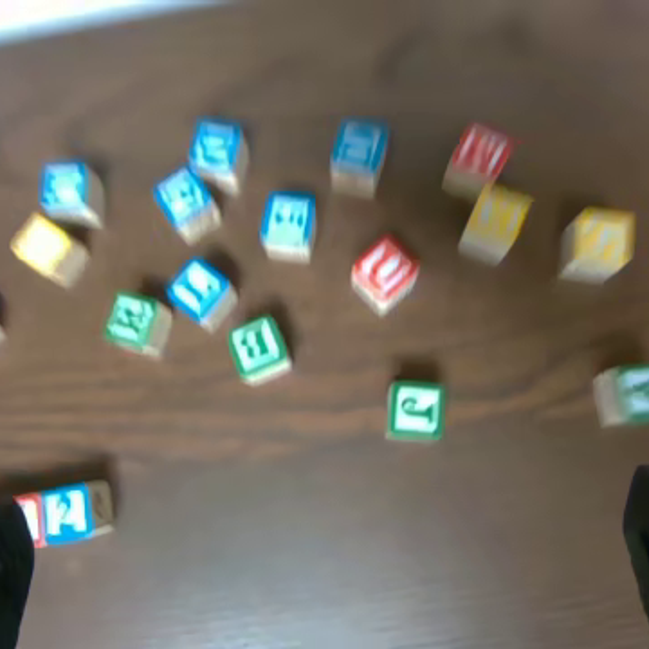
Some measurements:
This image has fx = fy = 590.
Prompt: Give your best guess for how wide the yellow-topped cube @ column 502, row 206 is. Round it.
Response: Around 1 inch.

Prompt: The length of the yellow-topped cube @ column 502, row 206 is what? Round it.
Response: Around 2 inches.

Prompt: Can you tell how far the yellow-topped cube @ column 502, row 206 is from the camera? Round it.
Response: Around 14 inches.

